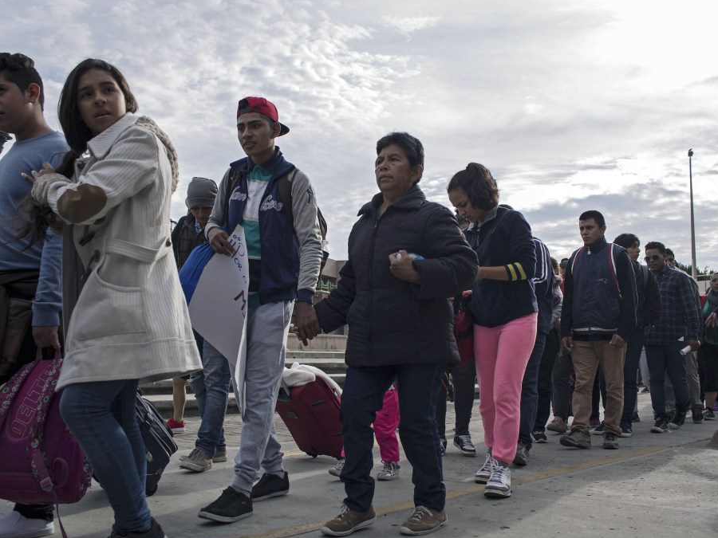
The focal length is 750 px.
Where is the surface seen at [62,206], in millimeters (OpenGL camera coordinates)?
(-1006, 214, -2535)

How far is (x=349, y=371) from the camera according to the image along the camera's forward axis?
11.9 feet

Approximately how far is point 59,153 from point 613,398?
527 centimetres

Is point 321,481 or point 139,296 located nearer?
point 139,296

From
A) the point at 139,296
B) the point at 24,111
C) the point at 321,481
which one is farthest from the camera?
the point at 321,481

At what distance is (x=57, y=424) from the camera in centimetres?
288

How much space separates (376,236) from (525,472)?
7.84 ft

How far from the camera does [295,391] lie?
503 cm

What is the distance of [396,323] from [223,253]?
103cm

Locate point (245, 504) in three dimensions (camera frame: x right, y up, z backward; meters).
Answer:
(-0.54, -1.13, -3.56)

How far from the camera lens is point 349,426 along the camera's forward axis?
3.48 meters

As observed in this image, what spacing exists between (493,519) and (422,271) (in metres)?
1.31

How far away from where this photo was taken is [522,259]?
16.4ft

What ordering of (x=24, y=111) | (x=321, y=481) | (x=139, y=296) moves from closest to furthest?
(x=139, y=296) < (x=24, y=111) < (x=321, y=481)

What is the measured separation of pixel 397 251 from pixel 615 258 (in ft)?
12.4

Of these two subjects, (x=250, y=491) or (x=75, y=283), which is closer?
(x=75, y=283)

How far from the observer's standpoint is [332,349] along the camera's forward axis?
86.6 ft

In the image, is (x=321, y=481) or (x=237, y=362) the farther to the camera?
(x=321, y=481)

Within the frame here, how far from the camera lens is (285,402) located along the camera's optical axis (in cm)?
508

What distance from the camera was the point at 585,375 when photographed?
6.68 meters

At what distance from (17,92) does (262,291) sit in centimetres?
147

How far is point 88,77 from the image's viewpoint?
2.91 m

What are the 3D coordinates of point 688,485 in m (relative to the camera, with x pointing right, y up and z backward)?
(2.02, -1.33, -4.62)
